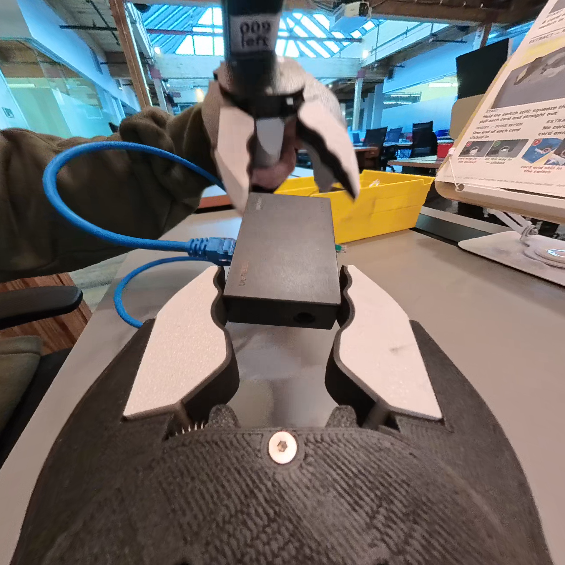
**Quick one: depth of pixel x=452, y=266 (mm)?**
Pixel x=452, y=266 sits about 363mm away.

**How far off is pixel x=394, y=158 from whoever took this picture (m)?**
I'd say 4.845m.

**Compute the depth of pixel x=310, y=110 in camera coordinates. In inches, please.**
About 7.4in from the camera.

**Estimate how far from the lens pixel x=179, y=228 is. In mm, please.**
I'd say 616mm.

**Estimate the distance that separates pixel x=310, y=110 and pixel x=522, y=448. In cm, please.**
Best guess: 27.8cm.

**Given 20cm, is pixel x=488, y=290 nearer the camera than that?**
no

